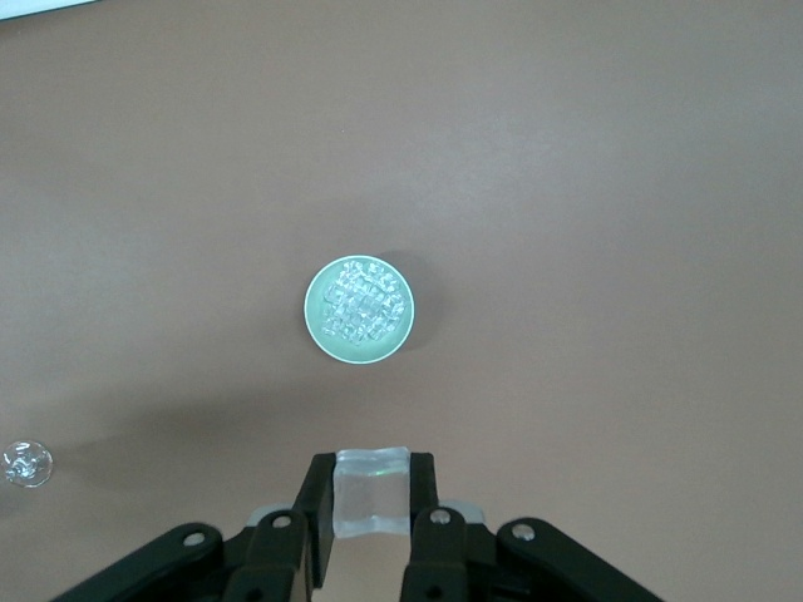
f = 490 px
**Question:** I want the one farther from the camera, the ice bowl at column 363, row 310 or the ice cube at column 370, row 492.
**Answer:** ice bowl

